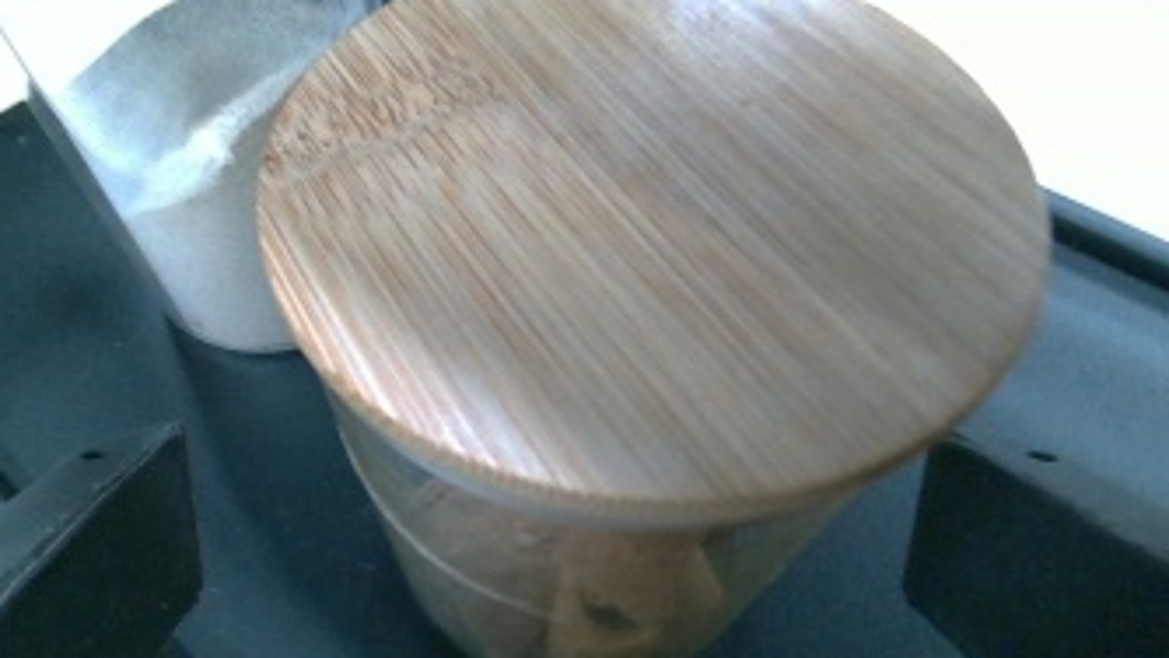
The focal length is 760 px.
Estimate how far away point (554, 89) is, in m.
0.074
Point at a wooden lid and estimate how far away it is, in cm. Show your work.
Location: (656, 225)
Edges: (267, 253), (1044, 253)
Span in pixels = 1044 - 267 = 777 px
Actual span: about 6.4 cm
Distance = focal length * actual span / span in pixels = 760 * 6.4 / 777 = 6.3 cm
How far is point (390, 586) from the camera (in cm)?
13.6
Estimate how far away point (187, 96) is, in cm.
11.6
